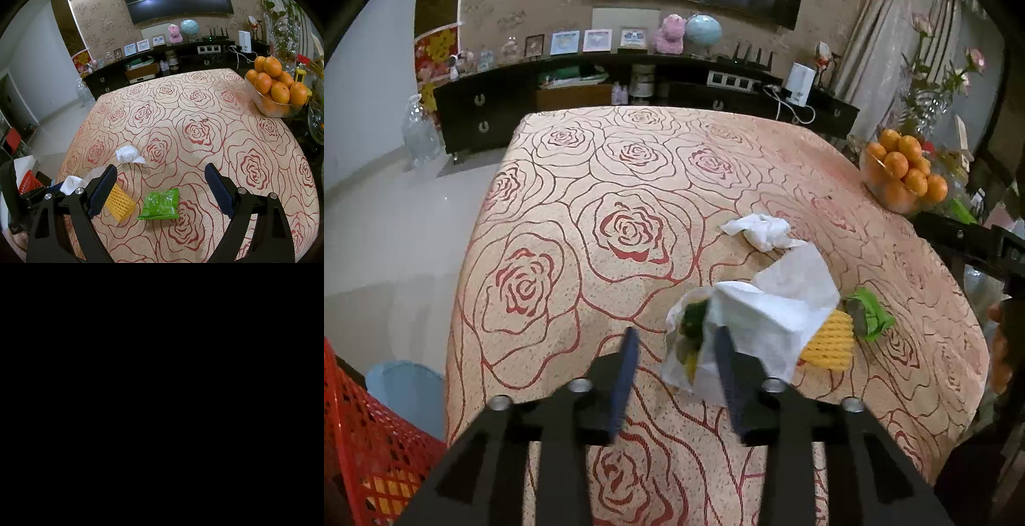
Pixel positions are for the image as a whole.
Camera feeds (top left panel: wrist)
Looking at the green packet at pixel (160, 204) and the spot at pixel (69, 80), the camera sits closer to the green packet at pixel (160, 204).
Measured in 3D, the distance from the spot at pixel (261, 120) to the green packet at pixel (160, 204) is twenty-eight centimetres.
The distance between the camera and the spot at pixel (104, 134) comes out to thirty-four centimetres.
